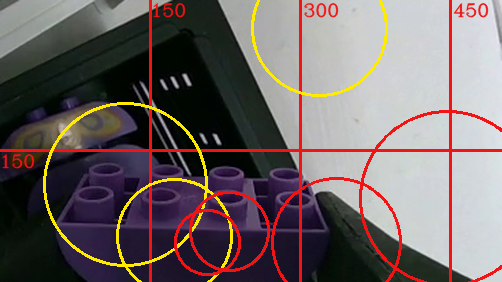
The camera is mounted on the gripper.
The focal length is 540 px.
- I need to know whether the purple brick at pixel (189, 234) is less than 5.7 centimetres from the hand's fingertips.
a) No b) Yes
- b) Yes
